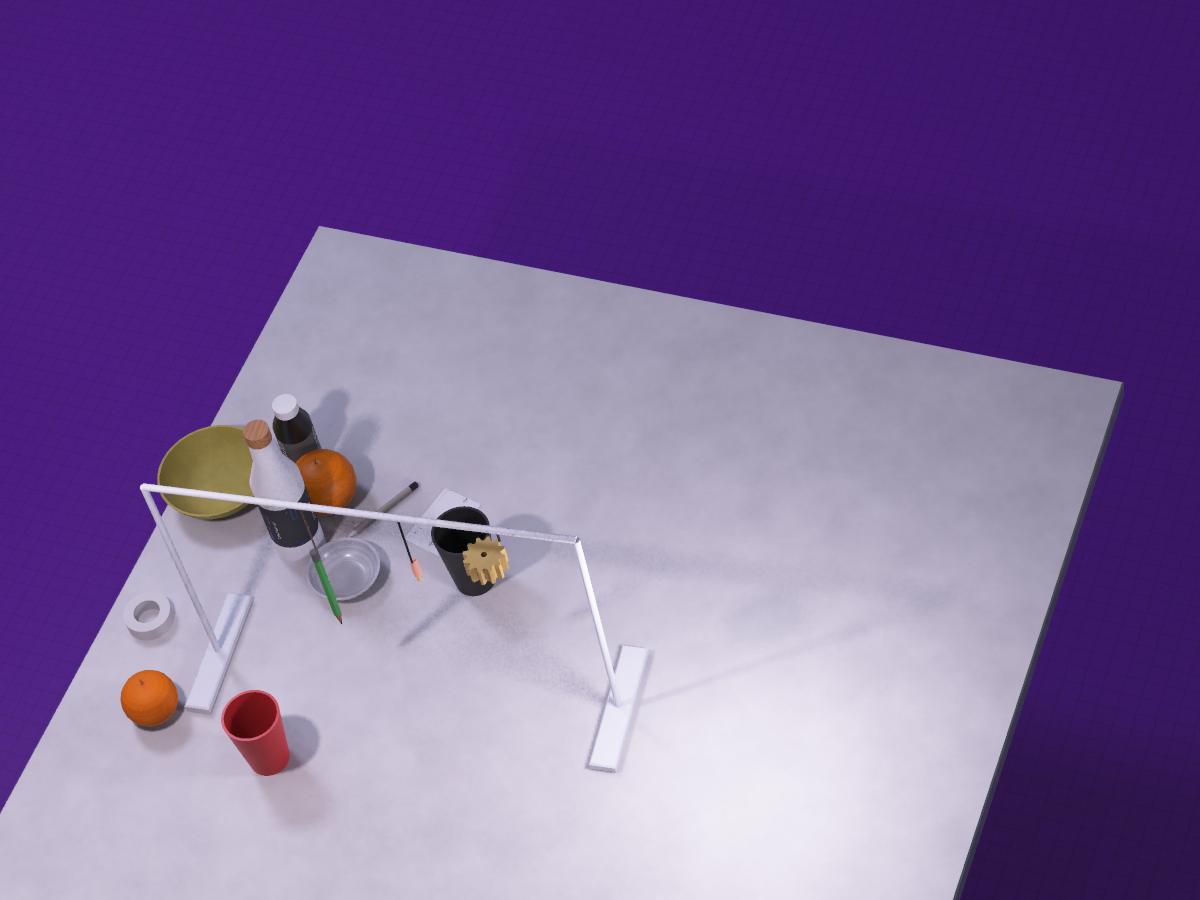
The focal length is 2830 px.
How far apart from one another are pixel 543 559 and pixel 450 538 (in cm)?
11.7

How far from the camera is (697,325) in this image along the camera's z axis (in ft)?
11.534

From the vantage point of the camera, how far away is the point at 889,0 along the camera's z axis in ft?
16.001

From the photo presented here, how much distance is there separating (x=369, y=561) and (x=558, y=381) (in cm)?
33.9

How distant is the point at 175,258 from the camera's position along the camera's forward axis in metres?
4.751

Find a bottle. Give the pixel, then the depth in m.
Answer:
[293,428], 3.383 m

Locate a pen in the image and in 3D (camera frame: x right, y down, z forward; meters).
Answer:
(385,508), at (-0.258, 0.070, 3.404)

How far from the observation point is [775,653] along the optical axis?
321.0cm

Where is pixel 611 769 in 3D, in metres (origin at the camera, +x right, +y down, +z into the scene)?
(0.013, 0.354, 3.141)

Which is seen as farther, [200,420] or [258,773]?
[200,420]

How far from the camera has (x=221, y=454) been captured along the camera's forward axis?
3.484 m

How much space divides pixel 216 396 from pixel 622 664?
1.522m

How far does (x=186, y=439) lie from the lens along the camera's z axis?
3470 mm

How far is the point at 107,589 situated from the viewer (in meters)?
4.353

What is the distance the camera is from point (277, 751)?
3174 mm

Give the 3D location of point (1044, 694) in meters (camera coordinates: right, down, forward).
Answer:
(0.629, 0.346, 4.006)

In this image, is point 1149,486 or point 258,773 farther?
point 1149,486

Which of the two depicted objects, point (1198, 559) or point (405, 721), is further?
point (1198, 559)

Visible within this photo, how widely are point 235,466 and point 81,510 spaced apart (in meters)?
1.044
